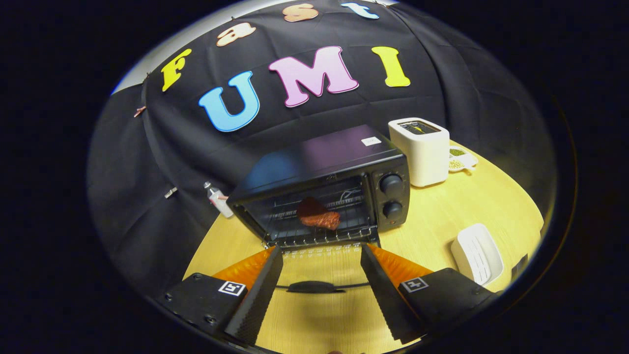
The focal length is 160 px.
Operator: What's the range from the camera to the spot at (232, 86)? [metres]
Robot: 0.549
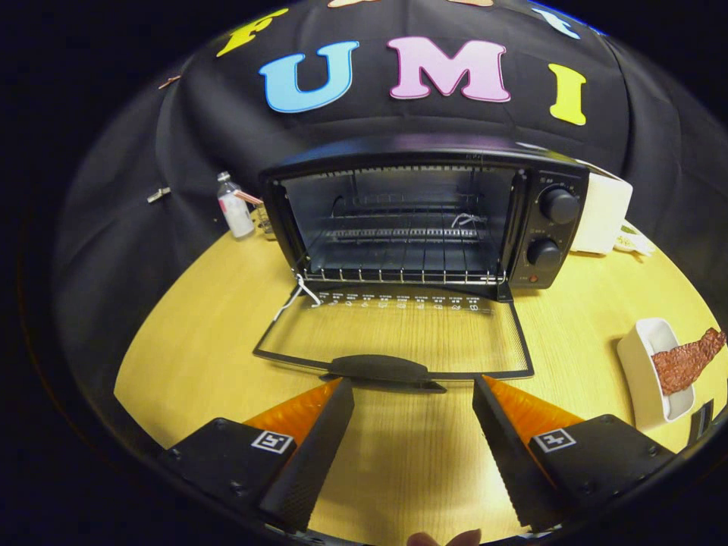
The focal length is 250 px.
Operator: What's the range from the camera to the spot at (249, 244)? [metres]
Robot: 0.516
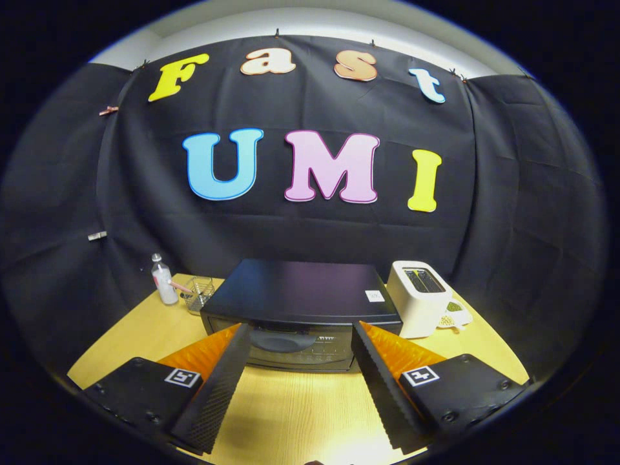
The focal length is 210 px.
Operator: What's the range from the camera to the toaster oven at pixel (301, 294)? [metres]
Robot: 0.349
